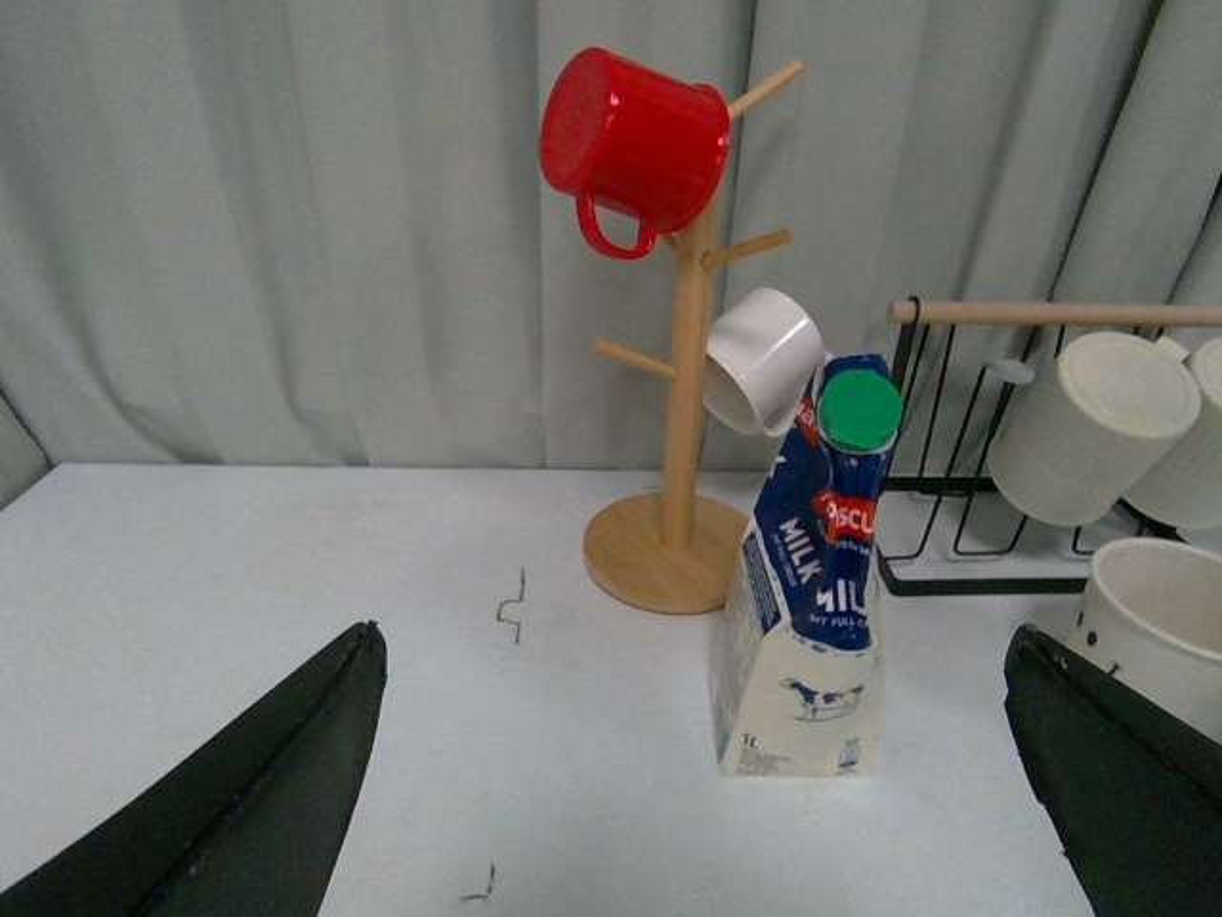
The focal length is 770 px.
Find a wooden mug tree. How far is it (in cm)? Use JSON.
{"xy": [659, 549], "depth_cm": 51.7}
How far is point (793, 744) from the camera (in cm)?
36.0
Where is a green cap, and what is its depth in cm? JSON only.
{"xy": [860, 402], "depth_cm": 29.0}
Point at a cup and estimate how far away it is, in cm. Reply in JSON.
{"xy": [634, 138], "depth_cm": 34.2}
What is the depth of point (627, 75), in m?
0.340
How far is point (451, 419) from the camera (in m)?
0.587
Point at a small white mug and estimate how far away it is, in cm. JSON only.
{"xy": [766, 344], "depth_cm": 45.8}
